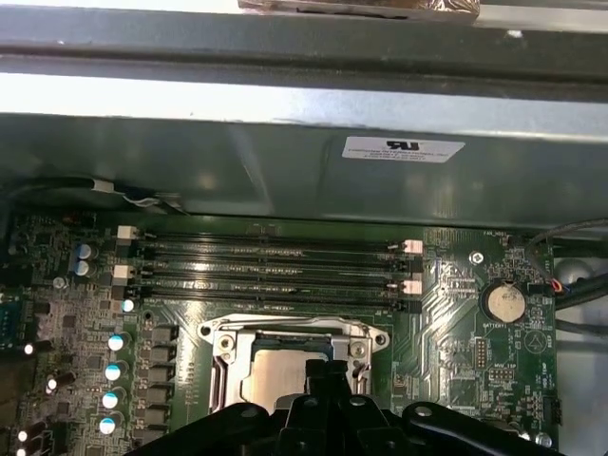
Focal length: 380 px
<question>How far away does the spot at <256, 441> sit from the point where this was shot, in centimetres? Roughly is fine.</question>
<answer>about 10 centimetres</answer>
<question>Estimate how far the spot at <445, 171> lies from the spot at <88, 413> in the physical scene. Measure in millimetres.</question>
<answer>about 210 millimetres</answer>
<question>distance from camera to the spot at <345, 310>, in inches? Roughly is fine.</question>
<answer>about 8 inches</answer>
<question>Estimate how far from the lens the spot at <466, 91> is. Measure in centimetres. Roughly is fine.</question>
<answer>about 6 centimetres</answer>
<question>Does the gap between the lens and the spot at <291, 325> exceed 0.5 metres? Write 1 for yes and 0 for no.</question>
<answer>0</answer>
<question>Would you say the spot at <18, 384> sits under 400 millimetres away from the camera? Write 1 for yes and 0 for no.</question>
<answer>1</answer>
